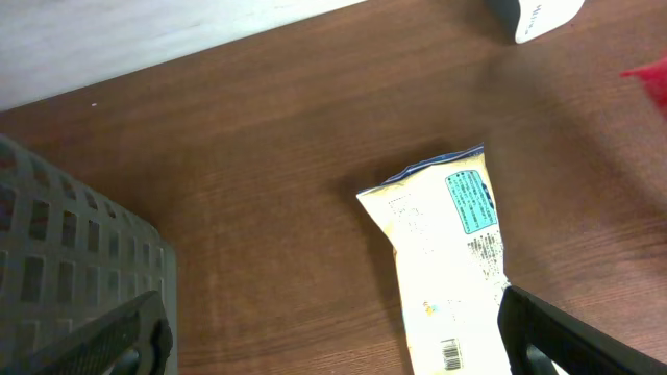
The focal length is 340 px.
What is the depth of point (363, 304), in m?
0.342
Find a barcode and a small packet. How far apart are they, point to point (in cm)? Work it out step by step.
Barcode: at (450, 344), depth ~ 30.5 cm
Small packet: at (429, 207), depth ~ 32.4 cm
Difference across the image ~ 12.4 cm
Depth difference = 32.4 - 30.5 = 1.9 cm
Distance = sqrt(difference across the image**2 + depth difference**2) = sqrt(12.4**2 + 1.9**2) = 12.5 cm
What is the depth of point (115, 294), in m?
0.260
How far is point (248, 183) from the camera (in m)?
0.408
